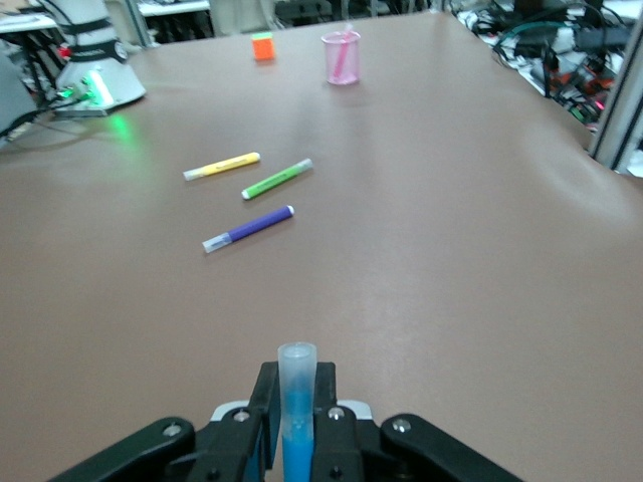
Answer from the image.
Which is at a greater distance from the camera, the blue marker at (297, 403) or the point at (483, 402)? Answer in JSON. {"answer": "point at (483, 402)"}
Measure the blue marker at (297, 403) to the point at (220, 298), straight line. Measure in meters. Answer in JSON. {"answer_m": 0.312}
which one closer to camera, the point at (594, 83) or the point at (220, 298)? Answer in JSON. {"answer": "point at (220, 298)"}
